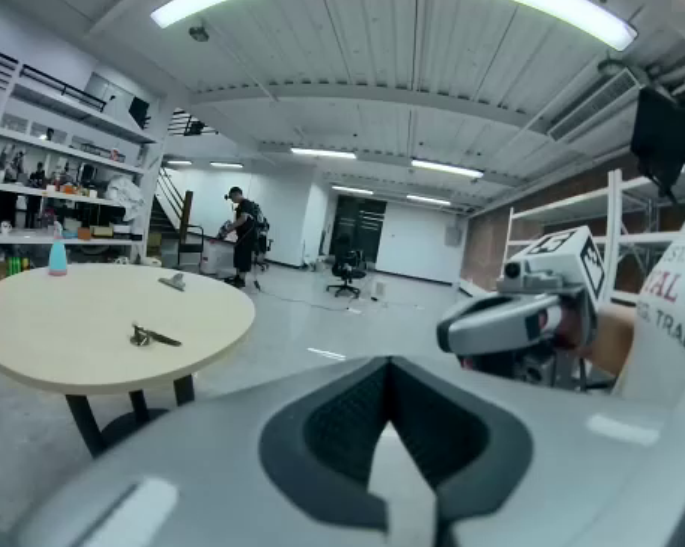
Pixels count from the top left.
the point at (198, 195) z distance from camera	4.387 metres
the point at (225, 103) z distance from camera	2.420 metres
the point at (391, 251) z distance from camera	4.200 metres
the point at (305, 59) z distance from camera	1.508 metres
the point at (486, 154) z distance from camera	2.399 metres
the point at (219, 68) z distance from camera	1.694 metres
